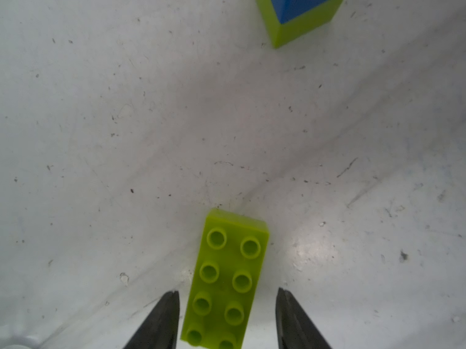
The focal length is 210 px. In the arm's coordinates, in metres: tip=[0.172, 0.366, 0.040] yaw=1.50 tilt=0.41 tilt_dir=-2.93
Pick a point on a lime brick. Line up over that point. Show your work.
Lime brick: at (227, 255)
Going straight down, the gripper lands at: (229, 300)
Gap right in the image ≈ 0.000 m
Gap up in the image ≈ 0.019 m
Image right, in the arm's axes = (cos(yaw), sin(yaw)) = (cos(1.50), sin(1.50)) = (0.071, 0.997)
Image up, in the arm's axes = (-sin(yaw), cos(yaw)) = (-0.997, 0.071)
Move = gap right · image right + gap up · image up = 0.000 · (0.071, 0.997) + 0.019 · (-0.997, 0.071) = (-0.019, 0.001) m
New position = tip + move = (0.172, 0.366) + (-0.019, 0.001) = (0.153, 0.367) m
Distance to move = √((-0.019)² + 0.001²) = 0.019 m
Already lined up (within 0.02 m)? 0.019 < 0.02, so yes
